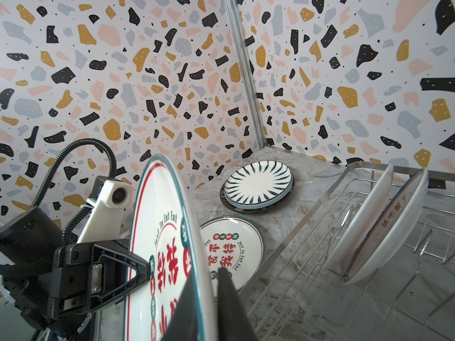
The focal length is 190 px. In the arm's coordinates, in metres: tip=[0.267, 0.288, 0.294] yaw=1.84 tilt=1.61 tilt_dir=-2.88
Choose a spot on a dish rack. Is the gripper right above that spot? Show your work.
Dish rack: pixel (420, 299)
Where the gripper would land: (206, 277)
Gap right in the picture ≈ 0.236 m
Gap up in the picture ≈ 0.108 m (measured parallel to the ground, though from here the point appears below the landing spot)
Picture right, in the arm's axes = (cos(yaw), sin(yaw)) = (cos(1.84), sin(1.84)) = (-0.266, 0.964)
Picture up, in the arm's axes = (-sin(yaw), cos(yaw)) = (-0.964, -0.266)
Move = gap right × picture right + gap up × picture up = 0.236 × (-0.266, 0.964) + 0.108 × (-0.964, -0.266) = (-0.167, 0.199) m
New position = tip + move = (0.267, 0.288) + (-0.167, 0.199) = (0.100, 0.487) m
Length of the move = √((-0.167)² + 0.199²) = 0.260 m
Lined up (within 0.02 m)? 0.260 ≥ 0.02, so no
